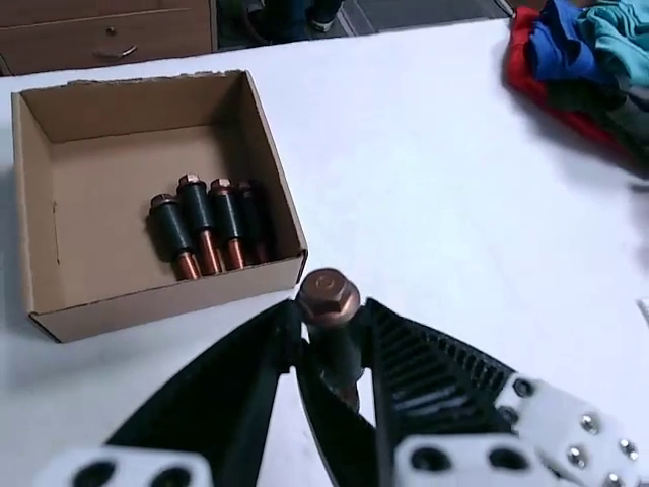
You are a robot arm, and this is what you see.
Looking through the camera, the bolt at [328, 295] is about 4.6 inches away.
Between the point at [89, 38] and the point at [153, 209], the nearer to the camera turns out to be the point at [153, 209].
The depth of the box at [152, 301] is 10.6 inches.
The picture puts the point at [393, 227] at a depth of 14.1 inches.
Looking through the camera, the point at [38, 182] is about 11.7 inches away.
